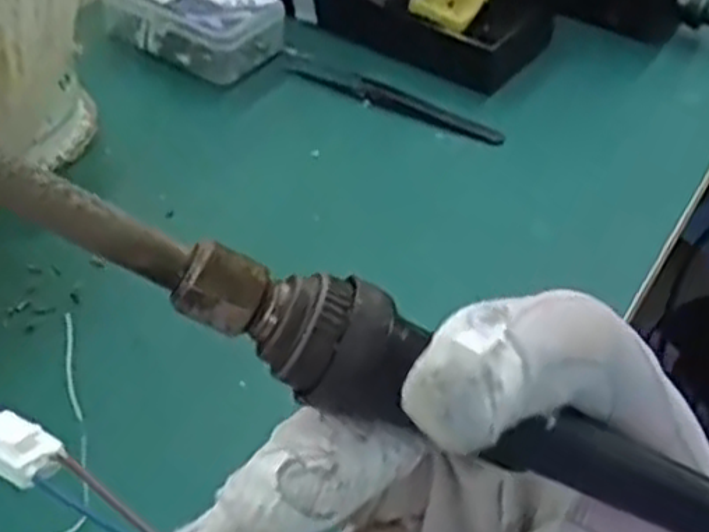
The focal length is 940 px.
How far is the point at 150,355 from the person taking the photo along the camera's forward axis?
0.37m

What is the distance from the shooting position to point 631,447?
17.3cm

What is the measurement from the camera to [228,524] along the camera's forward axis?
15.6cm

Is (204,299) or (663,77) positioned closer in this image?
(204,299)

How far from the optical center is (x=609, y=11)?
1.936 feet

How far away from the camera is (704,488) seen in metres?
0.18

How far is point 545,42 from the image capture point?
56.0 centimetres

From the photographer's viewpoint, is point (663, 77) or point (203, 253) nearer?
point (203, 253)

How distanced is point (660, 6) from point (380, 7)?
18.1cm

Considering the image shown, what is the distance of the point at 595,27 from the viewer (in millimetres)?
582

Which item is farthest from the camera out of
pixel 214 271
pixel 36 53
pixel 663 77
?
pixel 663 77

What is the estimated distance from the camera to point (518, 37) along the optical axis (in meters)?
0.54

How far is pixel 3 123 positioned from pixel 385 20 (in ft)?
0.75

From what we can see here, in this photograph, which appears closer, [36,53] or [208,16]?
[36,53]

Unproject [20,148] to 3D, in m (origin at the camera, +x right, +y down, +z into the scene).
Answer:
(-0.134, -0.047, 0.392)

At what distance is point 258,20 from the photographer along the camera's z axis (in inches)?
20.03

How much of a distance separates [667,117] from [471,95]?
0.12 meters

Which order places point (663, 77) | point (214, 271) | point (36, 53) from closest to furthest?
point (214, 271) < point (36, 53) < point (663, 77)

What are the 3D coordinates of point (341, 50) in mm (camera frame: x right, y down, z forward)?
(-7, -123, 541)

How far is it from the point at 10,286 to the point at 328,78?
0.21m

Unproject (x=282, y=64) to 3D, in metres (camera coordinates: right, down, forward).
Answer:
(-0.039, -0.111, 0.526)

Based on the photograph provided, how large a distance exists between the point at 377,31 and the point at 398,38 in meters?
0.01

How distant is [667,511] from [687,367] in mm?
610
